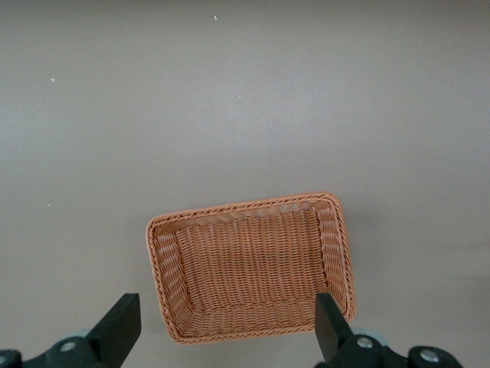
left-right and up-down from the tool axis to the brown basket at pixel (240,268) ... Left 0.1 inches and down 5.1 inches.
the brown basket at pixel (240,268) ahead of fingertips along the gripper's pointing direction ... 15.6 inches.
